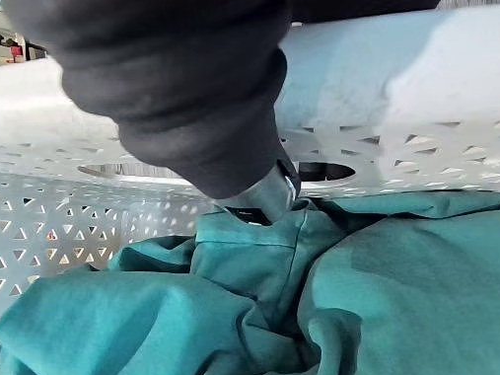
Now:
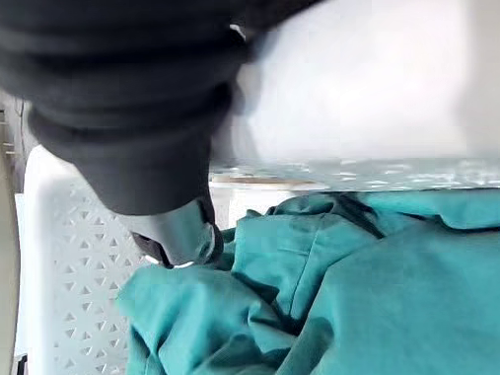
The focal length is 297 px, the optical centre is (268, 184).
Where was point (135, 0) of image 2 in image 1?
on the gripper
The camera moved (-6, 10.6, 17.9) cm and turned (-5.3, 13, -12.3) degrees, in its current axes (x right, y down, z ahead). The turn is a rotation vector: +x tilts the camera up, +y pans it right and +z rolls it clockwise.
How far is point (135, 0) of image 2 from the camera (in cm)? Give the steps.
Same point in image 1: it moves with the camera, so can't triangulate
Depth by eye ≈ 4.1 cm
